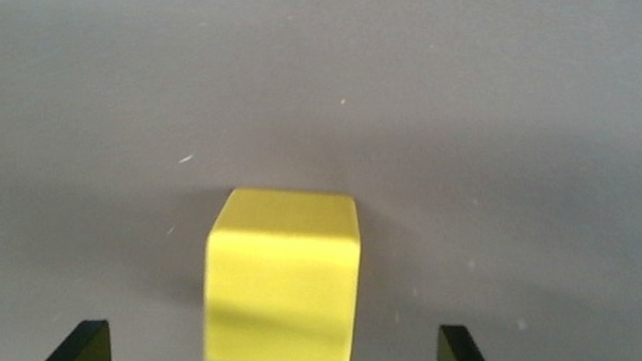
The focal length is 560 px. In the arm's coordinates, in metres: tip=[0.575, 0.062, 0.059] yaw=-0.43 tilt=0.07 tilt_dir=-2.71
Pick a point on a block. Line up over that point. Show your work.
Block: at (284, 284)
Where the gripper would land: (284, 309)
Gap right in the image: about 0.000 m
Gap up in the image: about 0.009 m
Image right, in the arm's axes = (cos(yaw), sin(yaw)) = (cos(-0.43), sin(-0.43)) = (0.909, -0.417)
Image up, in the arm's axes = (-sin(yaw), cos(yaw)) = (0.417, 0.909)
Move = gap right * image right + gap up * image up = 0.000 * (0.909, -0.417) + 0.009 * (0.417, 0.909) = (0.004, 0.008) m
Goal = tip + move = (0.575, 0.062) + (0.004, 0.008) = (0.579, 0.070) m
Length of the move = sqrt(0.004^2 + 0.008^2) = 0.009 m
Already lined up (within 0.02 m)? 0.009 < 0.02, so yes
